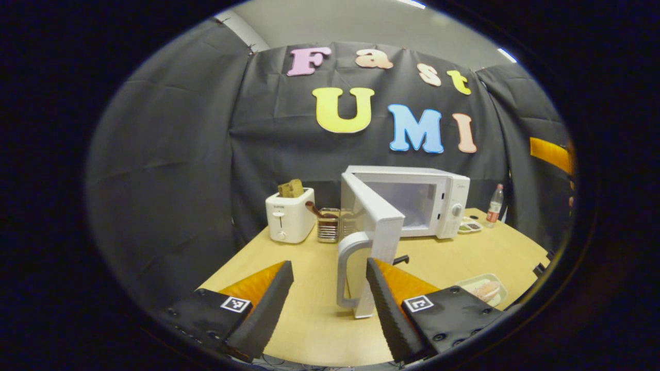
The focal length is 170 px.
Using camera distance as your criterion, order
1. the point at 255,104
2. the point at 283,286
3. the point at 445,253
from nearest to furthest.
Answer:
1. the point at 283,286
2. the point at 445,253
3. the point at 255,104

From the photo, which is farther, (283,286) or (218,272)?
(218,272)

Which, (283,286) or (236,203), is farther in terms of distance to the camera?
(236,203)

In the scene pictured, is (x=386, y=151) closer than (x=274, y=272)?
No

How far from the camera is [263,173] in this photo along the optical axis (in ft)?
2.77

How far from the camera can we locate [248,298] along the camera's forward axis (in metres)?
0.07

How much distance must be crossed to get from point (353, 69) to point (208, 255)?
4.721 ft

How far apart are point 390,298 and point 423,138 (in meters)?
0.99

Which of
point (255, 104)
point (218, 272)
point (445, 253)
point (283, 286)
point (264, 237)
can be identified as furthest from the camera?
point (255, 104)

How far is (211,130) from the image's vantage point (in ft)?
2.02

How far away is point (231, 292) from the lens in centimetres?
7.3

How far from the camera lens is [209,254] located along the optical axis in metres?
0.59

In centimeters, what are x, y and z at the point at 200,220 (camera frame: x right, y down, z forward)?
(-59.9, 16.3, 57.5)

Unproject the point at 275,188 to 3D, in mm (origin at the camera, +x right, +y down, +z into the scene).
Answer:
(-305, -5, 871)

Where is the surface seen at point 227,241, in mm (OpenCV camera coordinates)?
(-568, 328, 740)

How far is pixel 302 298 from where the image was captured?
0.932 feet

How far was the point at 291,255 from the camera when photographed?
46.1cm

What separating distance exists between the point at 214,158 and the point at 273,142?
0.33m

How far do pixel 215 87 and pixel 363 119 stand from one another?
2.810ft

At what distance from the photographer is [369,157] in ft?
2.77

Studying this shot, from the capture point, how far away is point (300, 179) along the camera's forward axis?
85.6 cm

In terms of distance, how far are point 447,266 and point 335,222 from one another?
1.329 feet
